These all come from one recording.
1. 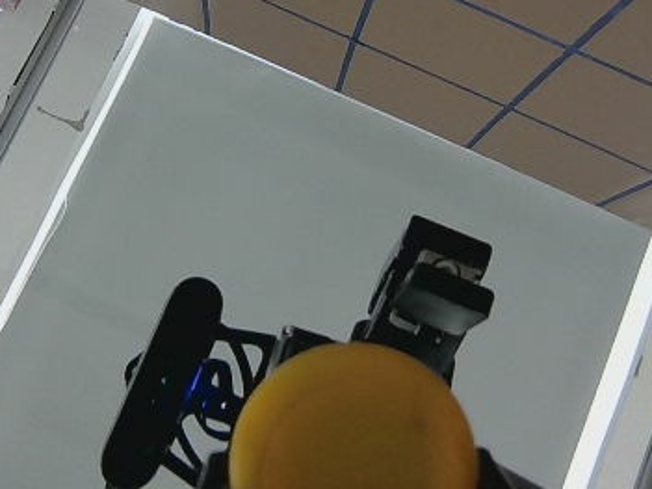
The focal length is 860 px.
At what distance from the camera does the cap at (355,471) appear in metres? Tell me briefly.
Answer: I'd say 0.15 m.
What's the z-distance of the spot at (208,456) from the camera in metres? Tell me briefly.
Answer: Roughly 0.17 m.
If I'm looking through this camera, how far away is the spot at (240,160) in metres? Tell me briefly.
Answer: About 2.51 m from the camera.
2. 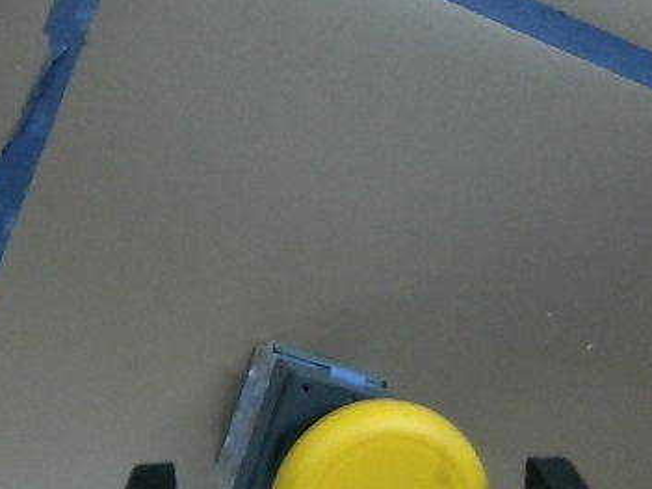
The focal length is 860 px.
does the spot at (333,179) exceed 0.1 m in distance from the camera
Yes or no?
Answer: Yes
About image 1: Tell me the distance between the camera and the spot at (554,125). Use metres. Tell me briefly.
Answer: It's 1.23 m away.
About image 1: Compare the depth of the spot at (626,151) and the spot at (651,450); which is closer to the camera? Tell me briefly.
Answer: That would be the spot at (626,151).
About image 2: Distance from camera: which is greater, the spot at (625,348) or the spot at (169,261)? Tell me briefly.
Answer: The spot at (625,348).
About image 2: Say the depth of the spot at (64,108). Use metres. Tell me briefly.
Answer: Close to 0.20 m.
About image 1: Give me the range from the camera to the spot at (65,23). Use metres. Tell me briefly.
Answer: 1.38 m or so.
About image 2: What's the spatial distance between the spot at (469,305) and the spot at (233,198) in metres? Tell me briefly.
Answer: They're about 0.07 m apart.
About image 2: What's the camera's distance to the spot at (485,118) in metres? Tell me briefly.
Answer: Roughly 0.23 m from the viewpoint.
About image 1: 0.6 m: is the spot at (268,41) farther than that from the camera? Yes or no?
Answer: Yes
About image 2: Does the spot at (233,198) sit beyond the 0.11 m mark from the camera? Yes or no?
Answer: Yes
